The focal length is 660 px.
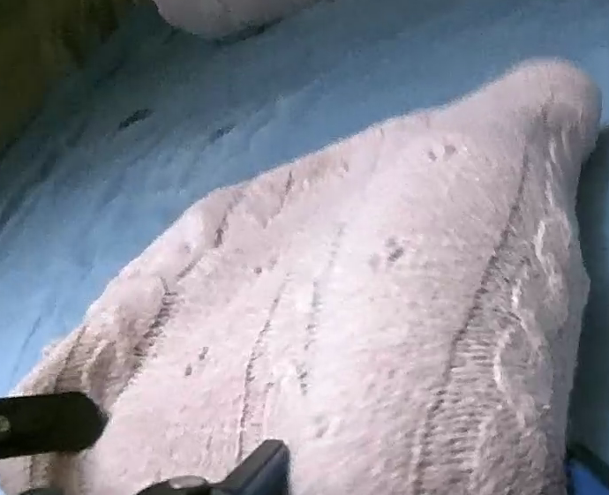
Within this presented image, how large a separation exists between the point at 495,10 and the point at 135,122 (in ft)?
1.868

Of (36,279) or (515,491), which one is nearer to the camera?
(515,491)

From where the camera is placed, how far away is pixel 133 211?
0.604 meters

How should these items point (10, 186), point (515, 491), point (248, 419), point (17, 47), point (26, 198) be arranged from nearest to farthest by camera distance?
1. point (515, 491)
2. point (248, 419)
3. point (26, 198)
4. point (10, 186)
5. point (17, 47)

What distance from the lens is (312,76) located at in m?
0.656

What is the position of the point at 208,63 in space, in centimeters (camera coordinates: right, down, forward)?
(-15.6, -28.8, 100.4)

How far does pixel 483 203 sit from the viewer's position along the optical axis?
18.0 centimetres

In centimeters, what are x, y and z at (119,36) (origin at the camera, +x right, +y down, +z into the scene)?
(-48.5, -53.8, 158.4)

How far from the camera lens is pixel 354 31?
2.363 feet

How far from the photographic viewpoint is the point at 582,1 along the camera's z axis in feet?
1.555

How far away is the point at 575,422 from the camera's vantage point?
184 mm

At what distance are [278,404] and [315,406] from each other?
0.041ft

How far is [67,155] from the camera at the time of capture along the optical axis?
1.034 meters

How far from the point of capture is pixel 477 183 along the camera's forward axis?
18.7 cm

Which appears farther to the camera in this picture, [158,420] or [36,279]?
[36,279]

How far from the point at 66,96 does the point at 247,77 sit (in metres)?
0.813

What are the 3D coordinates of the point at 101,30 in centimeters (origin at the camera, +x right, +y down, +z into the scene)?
(-53.4, -55.7, 157.8)

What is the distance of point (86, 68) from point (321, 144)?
3.970 ft

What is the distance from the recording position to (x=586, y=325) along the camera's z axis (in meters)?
0.212

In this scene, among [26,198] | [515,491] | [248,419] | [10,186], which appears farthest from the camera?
[10,186]

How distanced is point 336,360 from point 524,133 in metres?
0.121

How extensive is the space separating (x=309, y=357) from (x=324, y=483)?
0.033 metres

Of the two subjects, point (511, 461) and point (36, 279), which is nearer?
point (511, 461)
